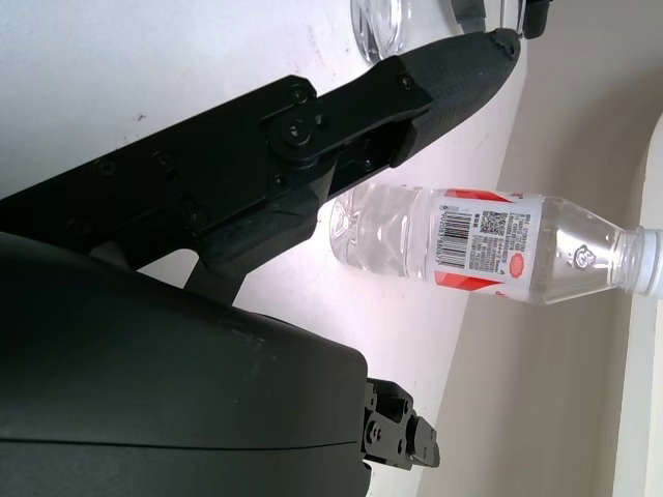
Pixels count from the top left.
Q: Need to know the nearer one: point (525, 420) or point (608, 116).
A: Point (525, 420)
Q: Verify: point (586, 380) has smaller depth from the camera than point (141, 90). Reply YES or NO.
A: NO
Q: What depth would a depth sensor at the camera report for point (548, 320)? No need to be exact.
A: 713 mm
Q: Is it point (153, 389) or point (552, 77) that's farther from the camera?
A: Point (552, 77)
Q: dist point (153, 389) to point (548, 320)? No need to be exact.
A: 772 mm
